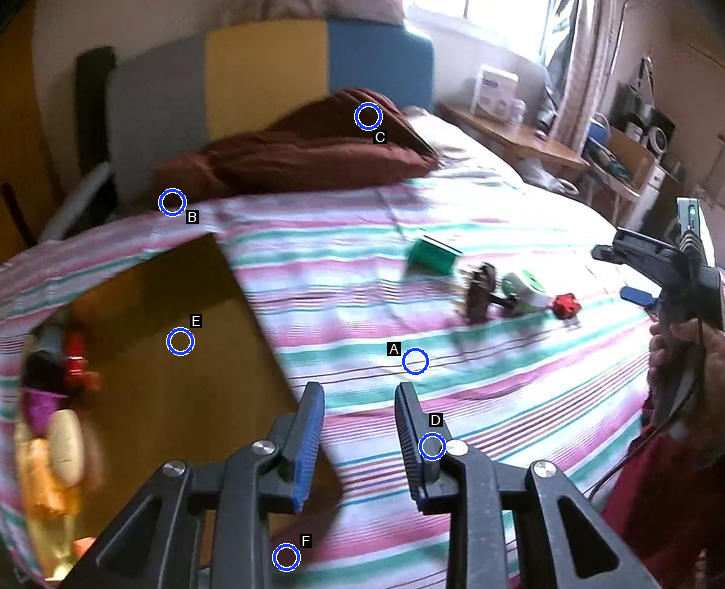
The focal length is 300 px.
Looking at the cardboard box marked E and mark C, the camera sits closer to the cardboard box marked E.
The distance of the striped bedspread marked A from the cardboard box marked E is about 22.6 cm.
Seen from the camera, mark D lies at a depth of 7.7 cm.
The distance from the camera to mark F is 13.9 cm.
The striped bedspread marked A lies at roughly 26.6 cm from the camera.
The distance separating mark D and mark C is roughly 59.0 cm.
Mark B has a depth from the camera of 40.8 cm.
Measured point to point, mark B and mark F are 50.1 cm apart.
